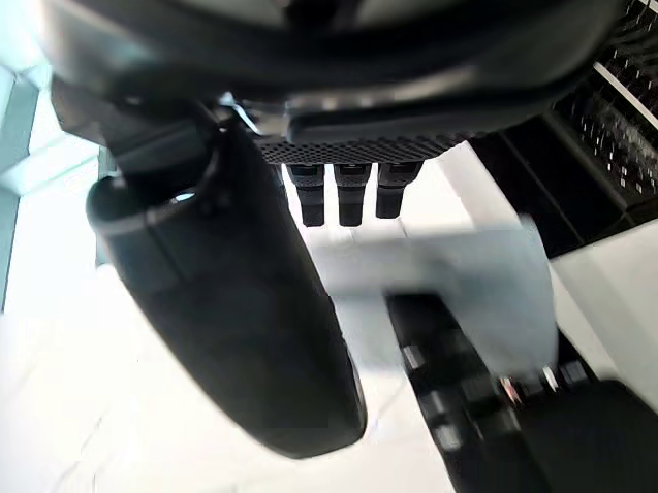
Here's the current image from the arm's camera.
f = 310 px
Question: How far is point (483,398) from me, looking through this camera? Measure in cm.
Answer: ~14.6 centimetres

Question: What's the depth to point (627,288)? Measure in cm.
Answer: ~29.0 centimetres

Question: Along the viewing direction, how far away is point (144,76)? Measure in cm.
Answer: ~4.6 centimetres

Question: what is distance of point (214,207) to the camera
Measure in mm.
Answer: ~51 millimetres

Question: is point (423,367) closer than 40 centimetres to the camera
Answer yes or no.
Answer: Yes

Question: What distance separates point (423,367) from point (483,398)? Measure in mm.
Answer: ~30 millimetres

